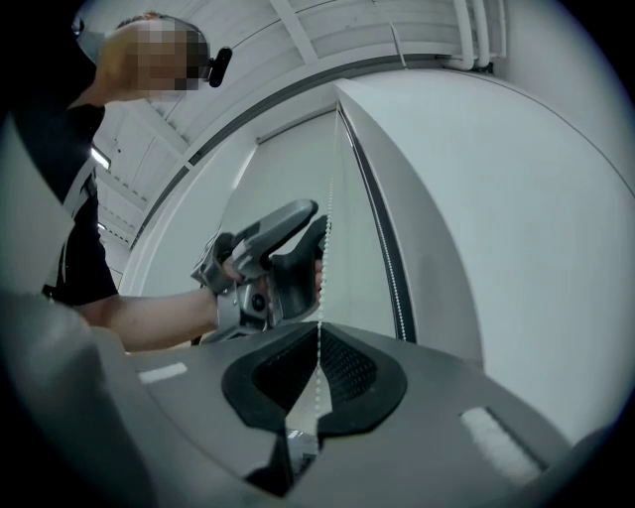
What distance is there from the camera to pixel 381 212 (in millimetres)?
376

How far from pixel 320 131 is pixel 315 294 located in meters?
0.942

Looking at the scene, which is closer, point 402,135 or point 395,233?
point 402,135

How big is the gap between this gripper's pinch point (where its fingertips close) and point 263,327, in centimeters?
6.7

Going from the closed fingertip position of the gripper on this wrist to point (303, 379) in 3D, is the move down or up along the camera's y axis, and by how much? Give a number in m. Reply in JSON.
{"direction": "down", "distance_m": 0.030}

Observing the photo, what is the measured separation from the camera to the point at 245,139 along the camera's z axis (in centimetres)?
92.7

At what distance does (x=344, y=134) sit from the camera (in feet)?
2.059

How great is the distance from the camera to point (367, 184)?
1.426ft

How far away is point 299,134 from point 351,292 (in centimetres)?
102.1

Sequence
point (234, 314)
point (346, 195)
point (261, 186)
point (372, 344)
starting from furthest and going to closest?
1. point (261, 186)
2. point (346, 195)
3. point (234, 314)
4. point (372, 344)

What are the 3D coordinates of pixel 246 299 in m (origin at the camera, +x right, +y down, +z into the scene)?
(-0.072, 0.046, 0.130)

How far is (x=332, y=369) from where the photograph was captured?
82mm

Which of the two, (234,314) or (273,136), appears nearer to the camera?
(234,314)

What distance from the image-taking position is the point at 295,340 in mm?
75

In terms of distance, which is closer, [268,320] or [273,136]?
[268,320]

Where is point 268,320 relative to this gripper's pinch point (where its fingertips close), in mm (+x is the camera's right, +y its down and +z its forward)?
(-50, 22, 40)

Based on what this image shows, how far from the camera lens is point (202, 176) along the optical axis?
0.596 m

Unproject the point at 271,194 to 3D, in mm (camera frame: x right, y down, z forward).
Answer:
(-212, -235, 589)

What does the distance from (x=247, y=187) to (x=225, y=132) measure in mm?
1029

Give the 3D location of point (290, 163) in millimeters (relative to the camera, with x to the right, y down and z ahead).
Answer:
(-155, -430, 664)

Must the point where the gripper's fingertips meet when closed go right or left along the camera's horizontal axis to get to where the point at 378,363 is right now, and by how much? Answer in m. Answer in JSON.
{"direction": "right", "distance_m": 0.031}

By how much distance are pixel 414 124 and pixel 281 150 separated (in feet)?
2.807

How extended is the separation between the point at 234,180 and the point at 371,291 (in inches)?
38.72

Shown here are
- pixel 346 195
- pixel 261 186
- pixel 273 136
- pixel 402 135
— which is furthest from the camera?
pixel 273 136

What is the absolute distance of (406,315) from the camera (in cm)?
25.4

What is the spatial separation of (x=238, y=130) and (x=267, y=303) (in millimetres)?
1321

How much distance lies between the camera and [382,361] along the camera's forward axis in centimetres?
5.4
